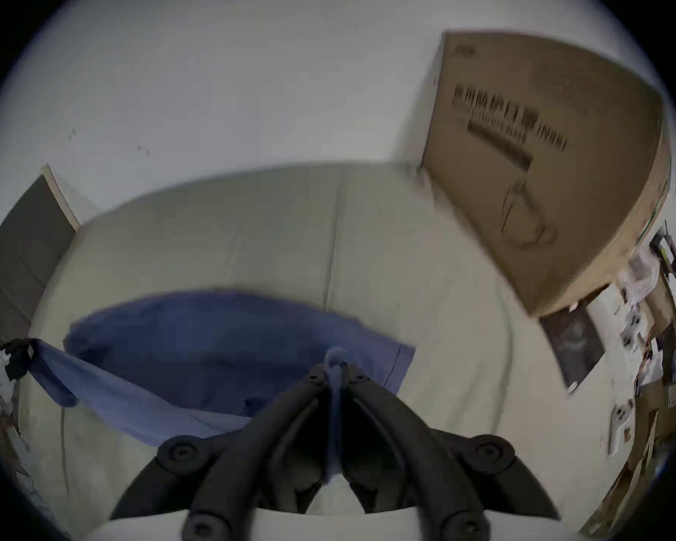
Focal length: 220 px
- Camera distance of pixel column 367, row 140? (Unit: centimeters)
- 56.7 cm
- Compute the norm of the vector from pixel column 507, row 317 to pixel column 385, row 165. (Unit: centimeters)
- 51.9 cm
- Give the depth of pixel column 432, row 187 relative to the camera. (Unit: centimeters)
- 52.5 cm
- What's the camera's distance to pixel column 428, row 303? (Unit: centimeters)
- 29.1 cm
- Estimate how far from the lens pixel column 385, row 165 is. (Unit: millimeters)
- 588 mm
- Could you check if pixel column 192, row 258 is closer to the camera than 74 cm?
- Yep
